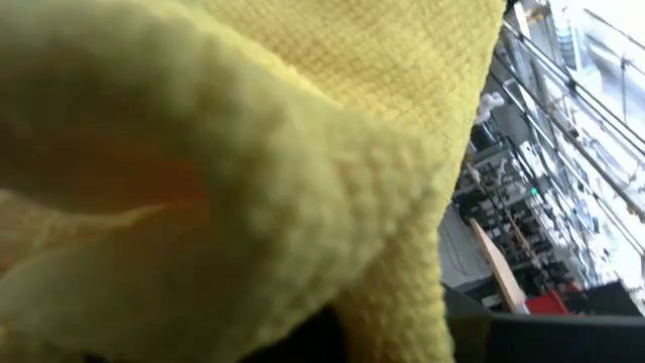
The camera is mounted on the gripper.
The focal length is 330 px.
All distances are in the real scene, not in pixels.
the spot at (577,114) / the spot at (563,144) distance: 0.38 m.
the spot at (512,235) / the spot at (559,97) distance: 1.85 m.
the spot at (536,57) / the spot at (589,182) distance: 1.65 m.
the spot at (595,228) camera distance: 3.92 m.
sensor-to-spot at (563,144) distance: 4.02 m.
estimated depth of the spot at (589,182): 3.95 m.
the spot at (577,114) distance from viewpoint: 3.88 m.
the spot at (536,57) depth estimate: 3.95 m.
